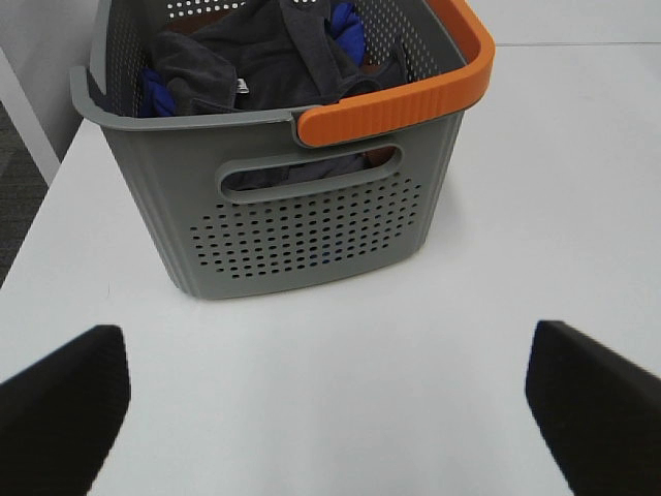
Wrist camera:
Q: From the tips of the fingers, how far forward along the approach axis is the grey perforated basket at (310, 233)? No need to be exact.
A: 24 centimetres.
